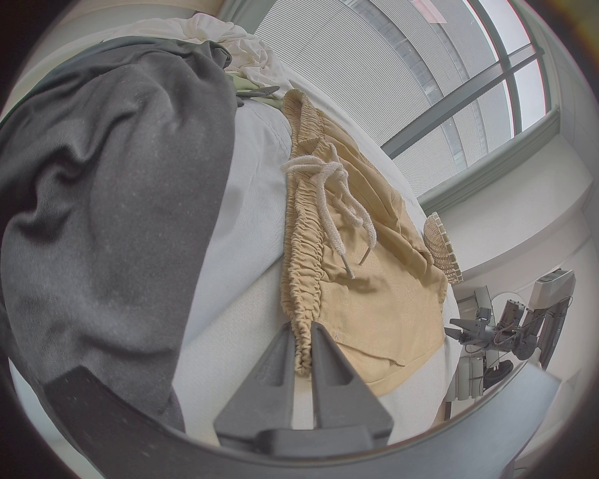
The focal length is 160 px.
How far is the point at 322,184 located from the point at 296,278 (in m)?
0.07

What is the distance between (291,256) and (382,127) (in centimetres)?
152.0

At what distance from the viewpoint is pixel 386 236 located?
0.20 metres

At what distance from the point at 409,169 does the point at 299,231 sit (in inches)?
67.68

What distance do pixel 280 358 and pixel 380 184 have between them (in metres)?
0.18

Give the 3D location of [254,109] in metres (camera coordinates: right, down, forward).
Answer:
(-0.036, -0.103, 0.103)

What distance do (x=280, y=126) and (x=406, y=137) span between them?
1.51 metres

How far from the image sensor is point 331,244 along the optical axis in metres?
0.12

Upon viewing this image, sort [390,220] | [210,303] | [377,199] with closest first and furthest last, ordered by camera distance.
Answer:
[210,303]
[377,199]
[390,220]

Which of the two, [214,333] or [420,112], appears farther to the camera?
[420,112]

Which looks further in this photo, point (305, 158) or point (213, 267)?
point (305, 158)

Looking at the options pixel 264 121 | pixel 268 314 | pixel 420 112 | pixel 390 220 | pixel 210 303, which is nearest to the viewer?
pixel 210 303

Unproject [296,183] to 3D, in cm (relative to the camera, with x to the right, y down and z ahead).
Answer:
(-0.2, -4.4, 12.2)

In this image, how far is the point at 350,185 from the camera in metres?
0.16

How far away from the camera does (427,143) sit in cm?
103.2

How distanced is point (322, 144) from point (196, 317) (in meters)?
0.15

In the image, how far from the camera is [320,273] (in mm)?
105

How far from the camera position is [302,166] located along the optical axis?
120mm

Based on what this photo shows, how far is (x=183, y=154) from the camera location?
4.2 cm

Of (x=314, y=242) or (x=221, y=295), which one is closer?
(x=221, y=295)

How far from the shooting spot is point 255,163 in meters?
0.09

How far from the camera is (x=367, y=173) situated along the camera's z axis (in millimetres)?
160

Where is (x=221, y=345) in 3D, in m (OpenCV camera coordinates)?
(-0.037, 0.050, 0.063)
